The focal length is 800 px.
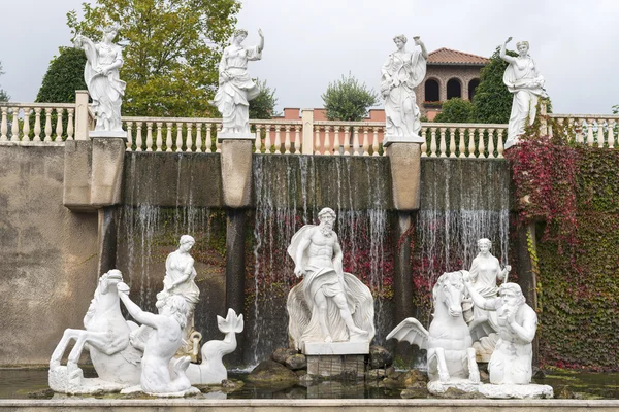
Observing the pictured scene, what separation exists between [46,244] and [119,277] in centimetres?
643

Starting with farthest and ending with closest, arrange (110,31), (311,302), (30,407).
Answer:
(110,31) > (311,302) > (30,407)

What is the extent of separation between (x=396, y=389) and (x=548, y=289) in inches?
235

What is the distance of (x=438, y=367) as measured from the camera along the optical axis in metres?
10.3

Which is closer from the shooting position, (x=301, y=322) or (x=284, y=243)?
(x=301, y=322)

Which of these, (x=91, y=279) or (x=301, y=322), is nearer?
(x=301, y=322)

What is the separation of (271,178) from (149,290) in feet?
10.7

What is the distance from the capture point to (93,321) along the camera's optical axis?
1019cm

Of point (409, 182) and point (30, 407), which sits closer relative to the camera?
point (30, 407)

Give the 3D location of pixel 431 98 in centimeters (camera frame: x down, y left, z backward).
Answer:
(-709, -804, -5272)

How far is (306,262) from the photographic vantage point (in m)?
12.7

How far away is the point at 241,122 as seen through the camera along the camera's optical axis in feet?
50.0

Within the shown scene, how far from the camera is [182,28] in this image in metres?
25.7

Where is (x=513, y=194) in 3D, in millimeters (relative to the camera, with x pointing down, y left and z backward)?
(-237, -4077, -16047)

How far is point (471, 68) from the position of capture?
49.7 meters

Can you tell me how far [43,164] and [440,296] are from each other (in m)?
9.07

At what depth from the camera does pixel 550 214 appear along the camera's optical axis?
1574 cm

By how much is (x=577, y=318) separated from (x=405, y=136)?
16.7 ft

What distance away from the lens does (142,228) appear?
15578 mm

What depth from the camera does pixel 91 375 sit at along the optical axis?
1317cm

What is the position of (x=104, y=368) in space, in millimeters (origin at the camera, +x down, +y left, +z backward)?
(2048, 2581, -10109)

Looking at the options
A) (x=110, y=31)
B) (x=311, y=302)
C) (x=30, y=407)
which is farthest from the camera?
(x=110, y=31)

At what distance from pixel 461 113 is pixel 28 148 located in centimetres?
2050
